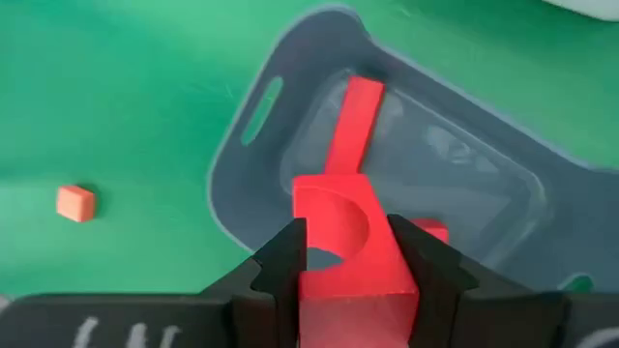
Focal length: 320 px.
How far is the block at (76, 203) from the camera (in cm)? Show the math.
Real size ≈ 3.8 cm
Edges: (57, 202), (94, 205)
Apparent size = √((94 − 57)² + (205 − 202)²) = 37 px
Distance = focal length × real size / apparent size = 320 × 3.8 / 37 = 32.9 cm
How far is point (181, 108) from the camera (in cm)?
28.1
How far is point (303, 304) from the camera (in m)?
0.070
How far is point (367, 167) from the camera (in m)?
0.235
